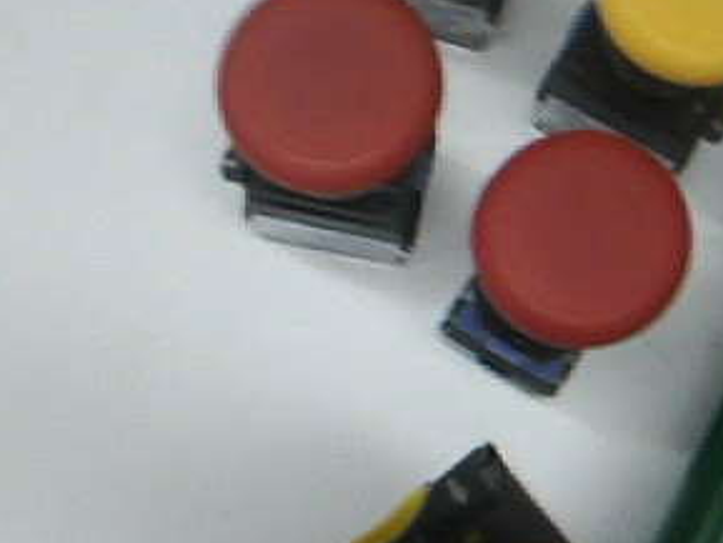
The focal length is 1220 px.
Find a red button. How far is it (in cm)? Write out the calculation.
Location: (328, 86)
Opposite edges: (218, 86), (441, 86)
Size in the image = 441 - 218 = 223 px
True size ~ 3.7 cm
Depth = focal length * true size / size in the image = 1220 * 3.7 / 223 = 20.2 cm
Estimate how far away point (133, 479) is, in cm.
27.1
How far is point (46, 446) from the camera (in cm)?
27.0
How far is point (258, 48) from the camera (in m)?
0.208
